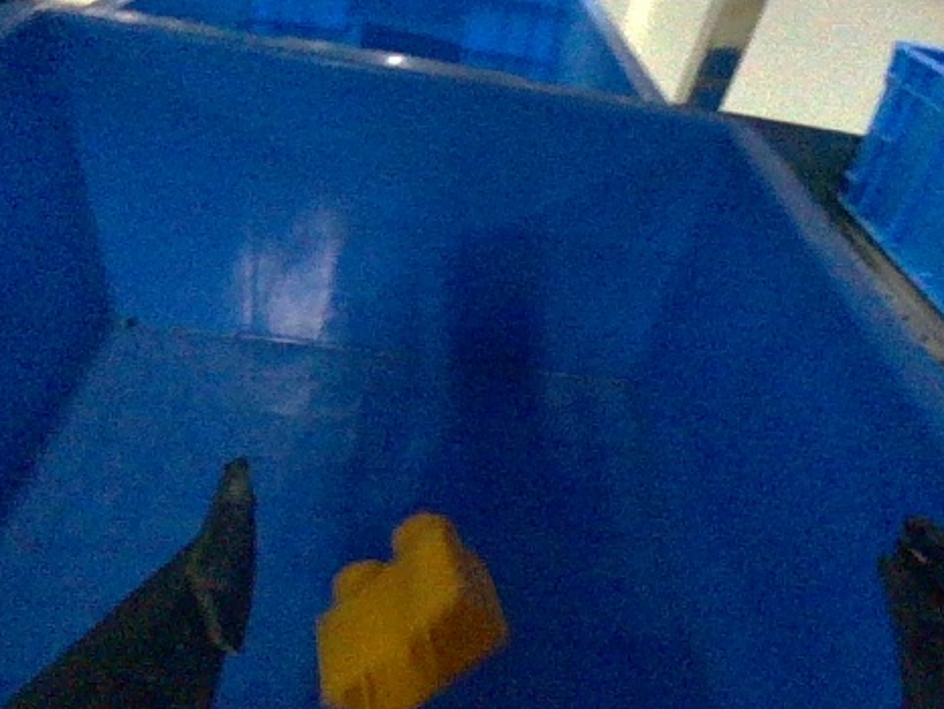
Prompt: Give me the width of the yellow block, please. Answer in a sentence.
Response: My estimate is 6.8 centimeters.

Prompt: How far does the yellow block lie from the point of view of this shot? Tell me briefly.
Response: Approximately 27.2 centimeters.

